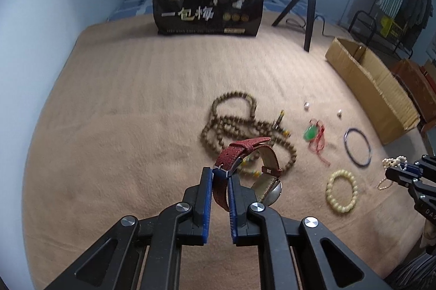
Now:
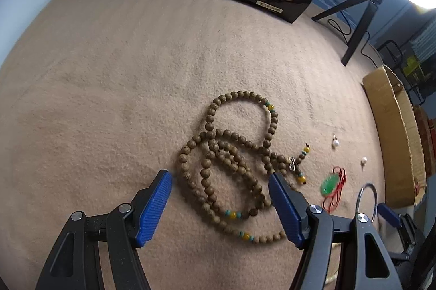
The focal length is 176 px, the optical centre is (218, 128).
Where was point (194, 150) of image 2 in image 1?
[210, 130]
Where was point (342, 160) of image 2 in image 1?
[318, 116]
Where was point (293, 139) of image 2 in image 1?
[272, 110]
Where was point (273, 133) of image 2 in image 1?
[255, 110]
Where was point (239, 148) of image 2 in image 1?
[237, 123]
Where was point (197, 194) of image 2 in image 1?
[218, 151]
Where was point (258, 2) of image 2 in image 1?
[225, 29]
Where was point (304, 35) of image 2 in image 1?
[266, 42]
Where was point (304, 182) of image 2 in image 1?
[289, 135]
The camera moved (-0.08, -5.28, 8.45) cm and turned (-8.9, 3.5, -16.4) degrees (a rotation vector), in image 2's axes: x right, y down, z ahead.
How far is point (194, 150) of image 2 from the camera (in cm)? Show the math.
Match in image 1: (210, 130)
Lens distortion: small
Corrected for the turn = (210, 130) rotated by (8.9, -3.5, 16.4) degrees = (203, 99)
Shift in y = 99 - 150 = -51 px
Pixels from centre = 99 - 128 = -29 px
Depth = (focal length · move down - pixels from centre · move ahead) / shift = (176 · (-5.28) - (-29) · 8.45) / (-51) = (-929.28 - (-245.05)) / (-51) = -684.23 / (-51) = 13.4 cm
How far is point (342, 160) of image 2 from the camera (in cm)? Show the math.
Match in image 1: (318, 116)
Lens distortion: too large to triangulate
Estimated depth ≈ 17.0 cm
